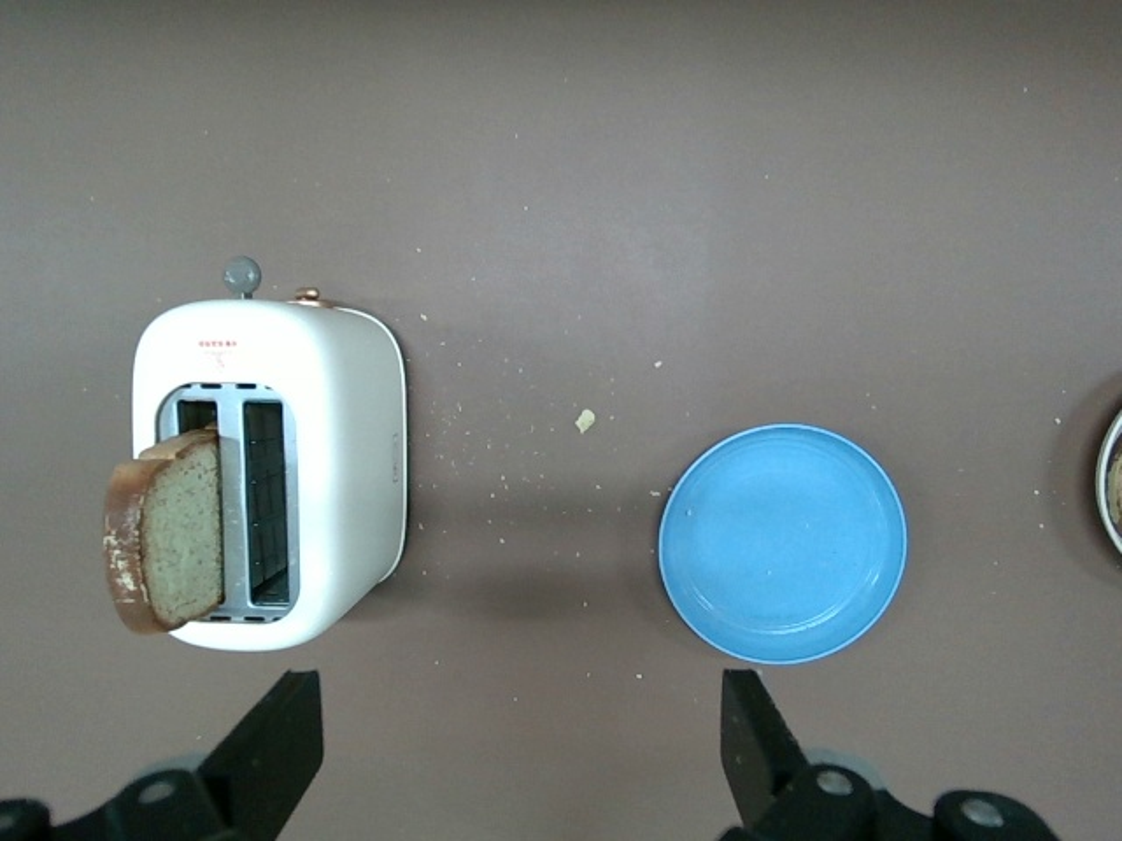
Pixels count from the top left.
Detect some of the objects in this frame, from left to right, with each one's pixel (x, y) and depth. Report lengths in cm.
1. bread slice: [162, 530]; 36.1 cm
2. white toaster: [304, 396]; 40.4 cm
3. blue plate: [782, 544]; 56.0 cm

